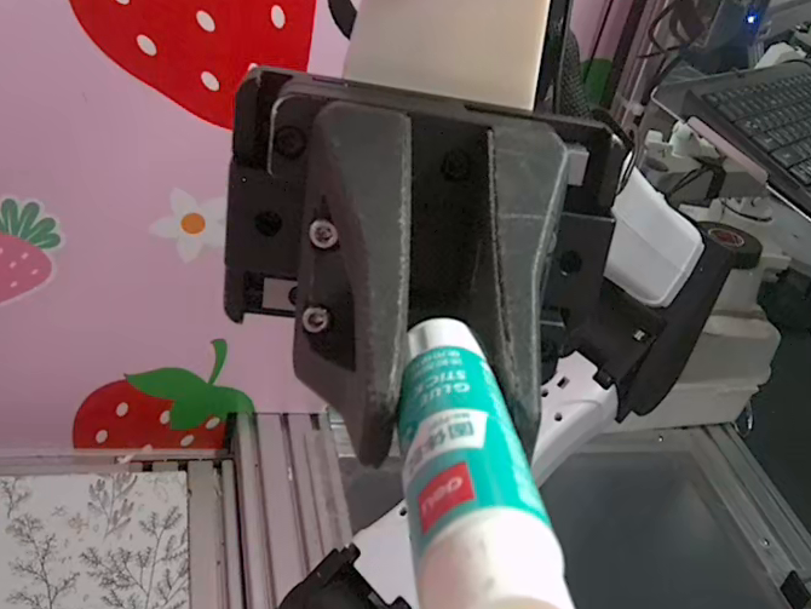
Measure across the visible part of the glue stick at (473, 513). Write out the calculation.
Actual size ≈ 1.8 cm
Opposite edges: (411, 532), (539, 495)
Size in pixels = √((539 − 411)² + (532 − 495)²) = 133 px
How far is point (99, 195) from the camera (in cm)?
61.3
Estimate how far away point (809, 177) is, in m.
0.640
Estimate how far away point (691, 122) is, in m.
0.668
